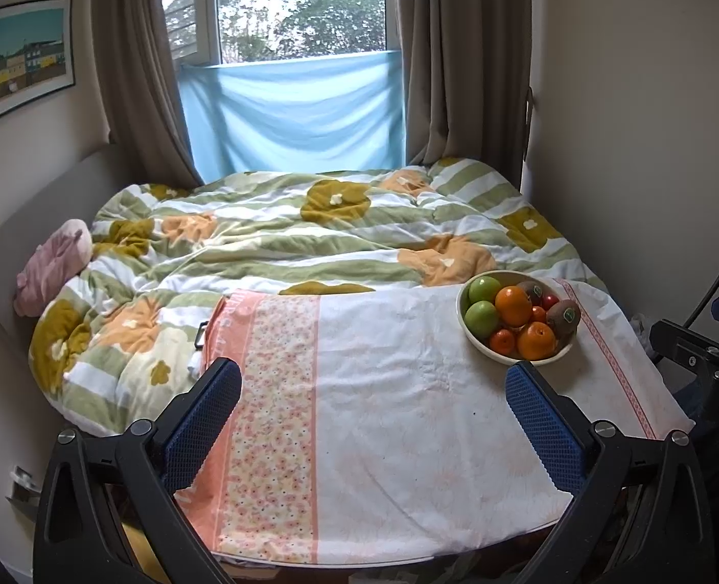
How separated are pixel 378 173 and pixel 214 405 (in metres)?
1.394

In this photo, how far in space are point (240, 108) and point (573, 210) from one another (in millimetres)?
1639

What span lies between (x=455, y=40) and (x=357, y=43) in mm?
514

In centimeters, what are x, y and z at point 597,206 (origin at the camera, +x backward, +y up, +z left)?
(-89.7, 30.7, -89.0)

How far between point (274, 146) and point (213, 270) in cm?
88.1

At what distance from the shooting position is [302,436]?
0.350 meters

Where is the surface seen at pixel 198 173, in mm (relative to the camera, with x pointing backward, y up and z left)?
(-1488, 639, 902)

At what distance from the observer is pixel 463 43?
0.938 meters

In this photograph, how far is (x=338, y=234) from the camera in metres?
0.976

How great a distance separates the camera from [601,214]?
0.881 metres

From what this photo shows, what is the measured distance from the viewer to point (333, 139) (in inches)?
58.05

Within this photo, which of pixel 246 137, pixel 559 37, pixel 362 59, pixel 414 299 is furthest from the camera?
pixel 246 137

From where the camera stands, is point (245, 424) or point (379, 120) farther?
point (379, 120)

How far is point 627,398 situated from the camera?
1.049ft

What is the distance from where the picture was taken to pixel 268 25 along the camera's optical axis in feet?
3.513

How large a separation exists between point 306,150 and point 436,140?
679 millimetres

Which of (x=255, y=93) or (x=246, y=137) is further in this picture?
(x=246, y=137)

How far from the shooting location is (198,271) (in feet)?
3.000

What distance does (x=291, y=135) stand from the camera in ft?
4.743

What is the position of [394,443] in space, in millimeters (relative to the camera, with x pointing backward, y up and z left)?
(-338, -179, -39)

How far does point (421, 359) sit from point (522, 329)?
152 millimetres

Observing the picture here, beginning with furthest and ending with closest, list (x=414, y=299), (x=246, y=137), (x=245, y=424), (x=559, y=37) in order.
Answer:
(x=246, y=137) → (x=559, y=37) → (x=414, y=299) → (x=245, y=424)

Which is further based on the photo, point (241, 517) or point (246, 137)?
point (246, 137)
